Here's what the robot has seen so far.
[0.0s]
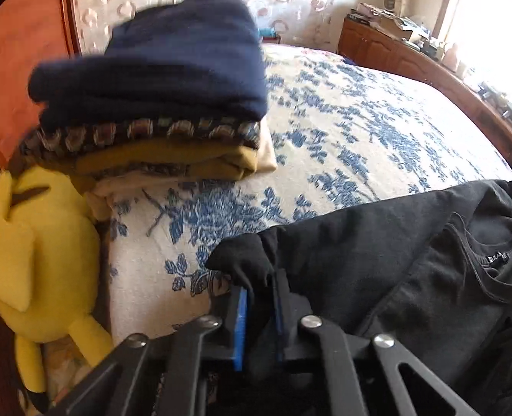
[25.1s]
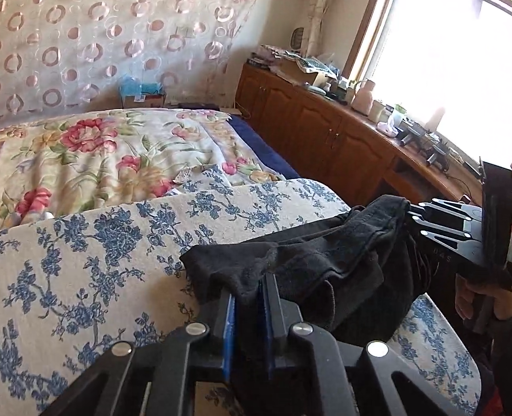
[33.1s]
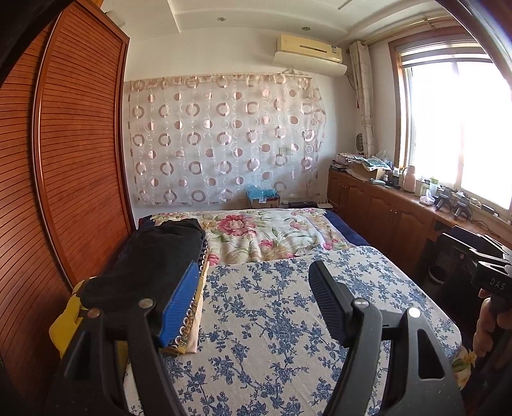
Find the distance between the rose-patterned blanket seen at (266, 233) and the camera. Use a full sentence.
The depth of the rose-patterned blanket seen at (266, 233) is 1203 millimeters.

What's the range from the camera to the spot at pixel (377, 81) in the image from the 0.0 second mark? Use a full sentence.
In camera coordinates, the spot at pixel (377, 81) in the image from the 0.0 second mark has a depth of 352 millimeters.

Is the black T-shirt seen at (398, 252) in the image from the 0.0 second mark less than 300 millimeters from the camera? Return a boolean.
True

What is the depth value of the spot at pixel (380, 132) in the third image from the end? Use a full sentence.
Measured from the camera, the spot at pixel (380, 132) in the third image from the end is 245 millimeters away.

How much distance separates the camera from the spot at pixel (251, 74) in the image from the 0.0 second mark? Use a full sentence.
The camera is separated from the spot at pixel (251, 74) in the image from the 0.0 second mark by 138 millimeters.

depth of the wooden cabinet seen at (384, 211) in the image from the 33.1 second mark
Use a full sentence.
From the look of it, the wooden cabinet seen at (384, 211) in the image from the 33.1 second mark is 1435 millimeters from the camera.

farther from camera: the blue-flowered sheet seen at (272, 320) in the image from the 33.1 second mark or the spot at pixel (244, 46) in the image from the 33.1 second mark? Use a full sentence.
Looking at the blue-flowered sheet seen at (272, 320) in the image from the 33.1 second mark and the spot at pixel (244, 46) in the image from the 33.1 second mark, the one further back is the spot at pixel (244, 46) in the image from the 33.1 second mark.

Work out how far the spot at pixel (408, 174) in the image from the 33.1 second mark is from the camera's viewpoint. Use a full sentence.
The estimated depth of the spot at pixel (408, 174) in the image from the 33.1 second mark from the camera is 1325 millimeters.

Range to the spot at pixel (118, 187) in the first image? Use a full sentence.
The camera is separated from the spot at pixel (118, 187) in the first image by 163 millimeters.

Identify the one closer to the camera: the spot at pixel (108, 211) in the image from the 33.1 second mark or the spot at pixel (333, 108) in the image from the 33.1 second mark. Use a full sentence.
Weighing the spot at pixel (108, 211) in the image from the 33.1 second mark against the spot at pixel (333, 108) in the image from the 33.1 second mark for camera distance, the nearer is the spot at pixel (108, 211) in the image from the 33.1 second mark.

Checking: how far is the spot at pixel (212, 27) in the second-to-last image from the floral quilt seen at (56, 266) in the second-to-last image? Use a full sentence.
Measured point to point, the spot at pixel (212, 27) in the second-to-last image and the floral quilt seen at (56, 266) in the second-to-last image are 1932 millimeters apart.

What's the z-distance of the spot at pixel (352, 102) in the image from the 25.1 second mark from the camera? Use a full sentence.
From where the picture was taken, the spot at pixel (352, 102) in the image from the 25.1 second mark is about 1410 millimeters away.

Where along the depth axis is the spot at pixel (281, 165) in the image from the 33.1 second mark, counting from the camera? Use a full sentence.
The camera sees the spot at pixel (281, 165) in the image from the 33.1 second mark at a depth of 2144 millimeters.

